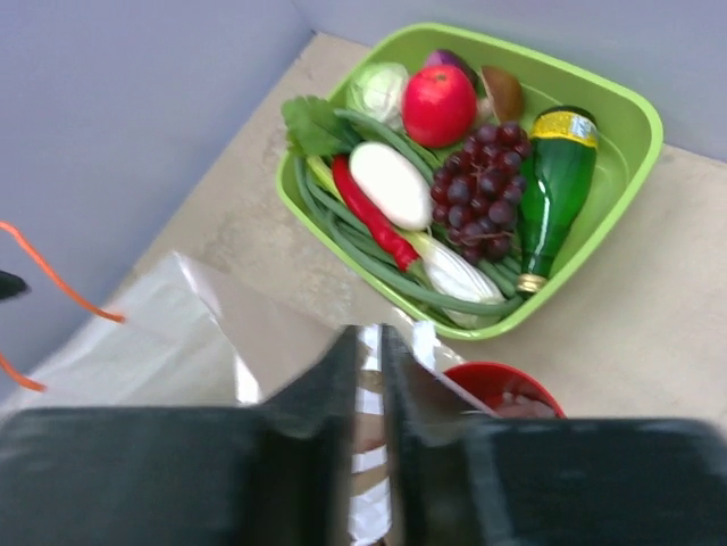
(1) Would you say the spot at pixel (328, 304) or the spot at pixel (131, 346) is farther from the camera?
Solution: The spot at pixel (328, 304)
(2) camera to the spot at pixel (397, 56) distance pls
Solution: Approximately 547 millimetres
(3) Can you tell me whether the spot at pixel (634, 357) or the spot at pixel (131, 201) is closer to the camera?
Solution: The spot at pixel (634, 357)
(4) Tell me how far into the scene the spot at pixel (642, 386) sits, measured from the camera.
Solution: Approximately 376 millimetres
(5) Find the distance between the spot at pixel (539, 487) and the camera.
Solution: Approximately 30 millimetres
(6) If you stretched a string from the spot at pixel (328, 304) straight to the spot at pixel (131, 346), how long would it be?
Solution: Approximately 260 millimetres
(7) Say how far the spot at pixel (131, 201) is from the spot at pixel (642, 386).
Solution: Approximately 703 millimetres
